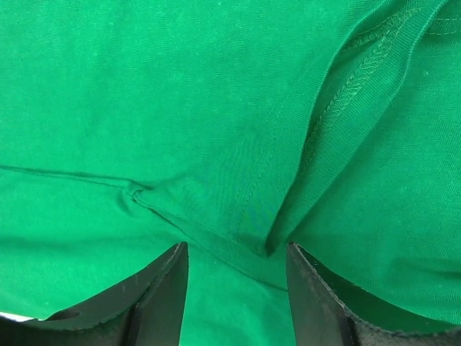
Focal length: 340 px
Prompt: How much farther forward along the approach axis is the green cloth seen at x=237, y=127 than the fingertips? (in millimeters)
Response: 64 millimeters

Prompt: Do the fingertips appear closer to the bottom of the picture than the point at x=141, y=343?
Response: no

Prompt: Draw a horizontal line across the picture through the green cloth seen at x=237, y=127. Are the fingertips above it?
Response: no

